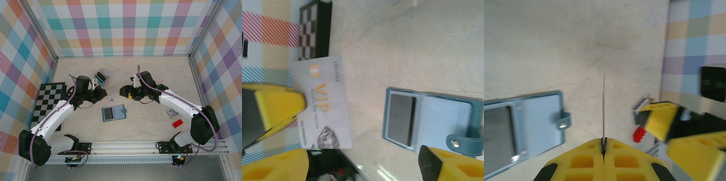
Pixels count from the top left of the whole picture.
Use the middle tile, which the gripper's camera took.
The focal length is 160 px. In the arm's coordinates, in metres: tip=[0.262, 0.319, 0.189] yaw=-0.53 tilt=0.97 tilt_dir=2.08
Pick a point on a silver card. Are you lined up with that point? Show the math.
Silver card: pixel (321, 108)
Where the gripper would land if it went straight down: (469, 121)
Gap right in the picture ≈ -0.067 m
Gap up in the picture ≈ 0.023 m
Picture right, in the arm's axes = (cos(yaw), sin(yaw)) = (cos(-0.53), sin(-0.53)) = (0.863, -0.506)
Picture up, in the arm's axes = (-sin(yaw), cos(yaw)) = (0.506, 0.863)
Move = gap right * picture right + gap up * picture up = -0.067 * (0.863, -0.506) + 0.023 * (0.506, 0.863) = (-0.046, 0.054) m
New position = tip + move = (0.262, 0.319) + (-0.046, 0.054) = (0.216, 0.373) m
Distance to move = sqrt((-0.046)^2 + 0.054^2) = 0.071 m
Lined up (within 0.02 m)? 0.071 >= 0.02, so no
